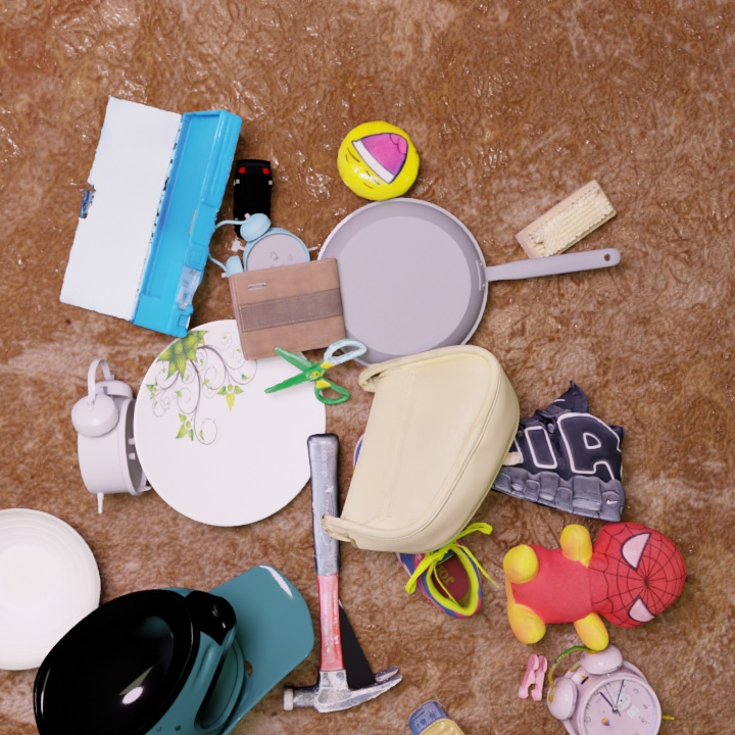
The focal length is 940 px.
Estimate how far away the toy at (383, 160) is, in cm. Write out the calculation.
Edges: (336, 160), (419, 160)
Real size ≈ 9.5 cm
Apparent size = 419 - 336 = 83 px
Depth = focal length * real size / apparent size = 940 * 9.5 / 83 = 107.6 cm
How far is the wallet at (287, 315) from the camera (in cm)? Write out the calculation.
Edges: (235, 318), (342, 302)
Real size ≈ 11.9 cm
Apparent size = sqrt((342 - 235)^2 + (318 - 302)^2) = 108 px
Depth = focal length * real size / apparent size = 940 * 11.9 / 108 = 103.6 cm
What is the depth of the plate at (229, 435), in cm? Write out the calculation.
Edges: (229, 319), (229, 526)
Real size ≈ 23.4 cm
Apparent size = 526 - 319 = 207 px
Depth = focal length * real size / apparent size = 940 * 23.4 / 207 = 106.3 cm
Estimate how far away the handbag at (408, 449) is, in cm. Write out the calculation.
Edges: (422, 352), (422, 552)
Real size ≈ 21.7 cm
Apparent size = 552 - 352 = 200 px
Depth = focal length * real size / apparent size = 940 * 21.7 / 200 = 102.0 cm
